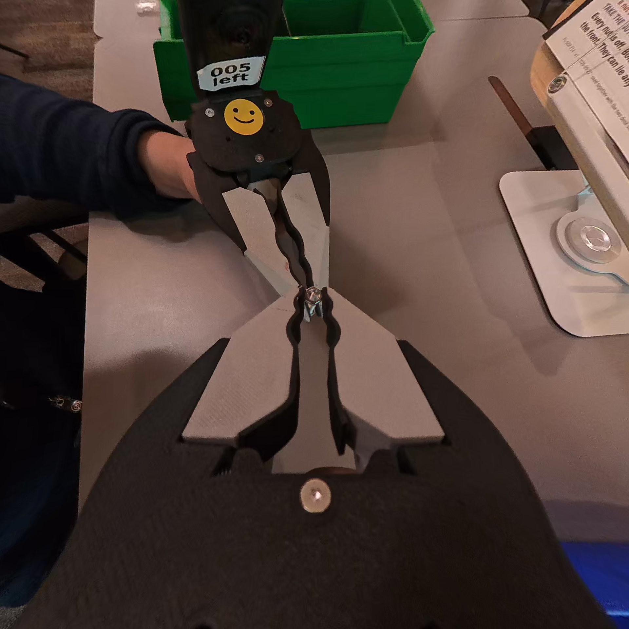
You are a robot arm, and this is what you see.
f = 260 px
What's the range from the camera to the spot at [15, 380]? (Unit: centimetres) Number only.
26

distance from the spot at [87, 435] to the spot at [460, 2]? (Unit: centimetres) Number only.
87

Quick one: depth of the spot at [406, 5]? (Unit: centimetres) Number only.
31

